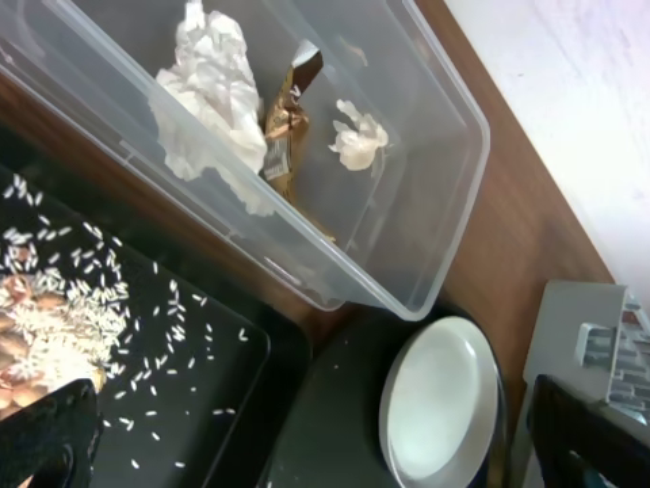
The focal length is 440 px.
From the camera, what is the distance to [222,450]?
311 mm

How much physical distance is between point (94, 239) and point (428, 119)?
281 millimetres

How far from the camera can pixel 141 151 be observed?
27.8 centimetres

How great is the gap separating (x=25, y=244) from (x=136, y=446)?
0.139 metres

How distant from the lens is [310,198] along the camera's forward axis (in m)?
0.369

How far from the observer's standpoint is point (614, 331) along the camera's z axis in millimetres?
570

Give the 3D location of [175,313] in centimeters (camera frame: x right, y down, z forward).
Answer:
(-10.0, 4.7, 29.1)

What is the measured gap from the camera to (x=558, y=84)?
0.556 meters

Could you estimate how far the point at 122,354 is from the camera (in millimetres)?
268

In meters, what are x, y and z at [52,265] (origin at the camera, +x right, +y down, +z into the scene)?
(-0.155, 0.012, 0.245)

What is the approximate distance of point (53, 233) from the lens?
0.246 m

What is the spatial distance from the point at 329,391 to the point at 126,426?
168 millimetres

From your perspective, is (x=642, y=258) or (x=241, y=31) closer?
(x=241, y=31)

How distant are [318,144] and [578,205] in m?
0.552

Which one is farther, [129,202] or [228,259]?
[228,259]

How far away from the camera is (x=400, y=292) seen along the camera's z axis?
1.043 feet

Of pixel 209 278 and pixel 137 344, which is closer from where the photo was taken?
pixel 137 344

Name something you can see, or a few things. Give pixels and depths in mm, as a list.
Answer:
- grey plate [439,407]: 472 mm
